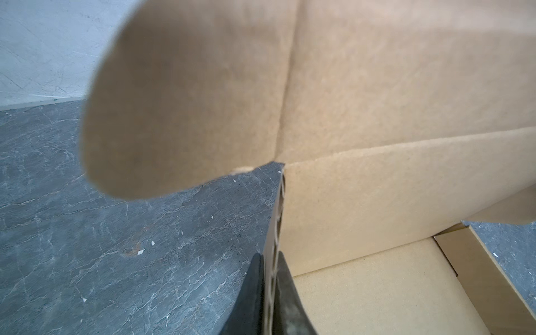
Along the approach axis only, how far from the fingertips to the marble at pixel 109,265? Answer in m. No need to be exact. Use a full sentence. Along the tool axis, the marble at pixel 109,265 sits beyond the tool tip by 0.08 meters.
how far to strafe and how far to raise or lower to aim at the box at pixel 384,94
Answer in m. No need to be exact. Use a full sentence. Before approaching the box at pixel 384,94, the arm must first move 0.03 meters right and 0.08 meters up.
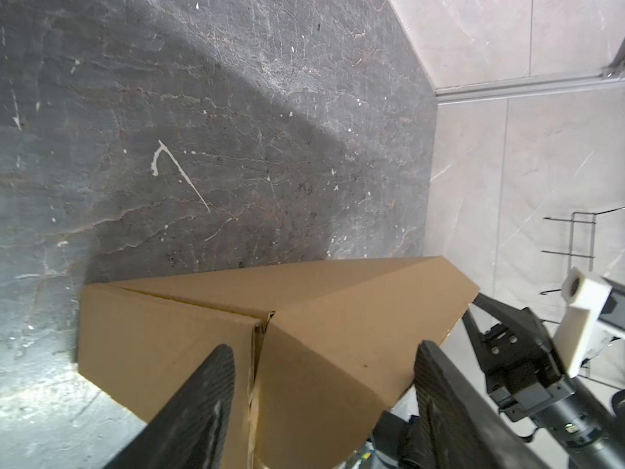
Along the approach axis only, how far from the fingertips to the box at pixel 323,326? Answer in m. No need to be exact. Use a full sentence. Along the tool axis, the box sits beyond the tool tip by 0.02 meters.
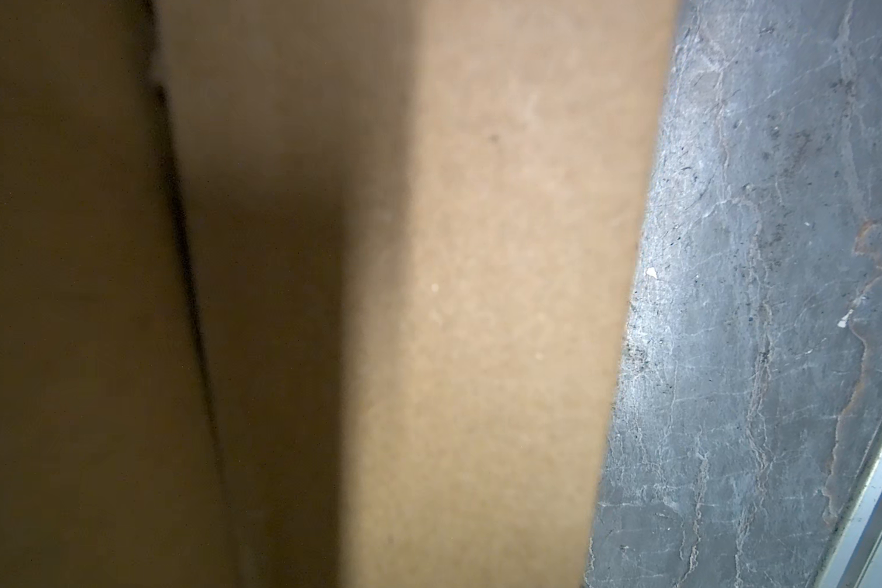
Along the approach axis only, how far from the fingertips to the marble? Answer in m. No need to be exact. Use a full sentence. Along the tool axis, the marble sits beyond the tool tip by 0.12 meters.
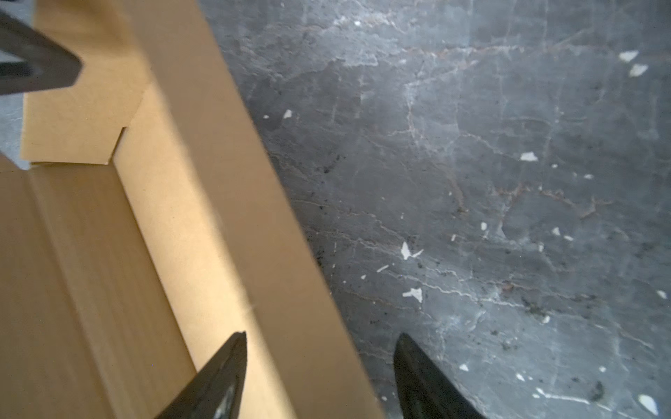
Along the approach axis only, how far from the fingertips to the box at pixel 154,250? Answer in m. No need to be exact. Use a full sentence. Along the tool axis, the box sits beyond the tool tip by 0.10 meters.
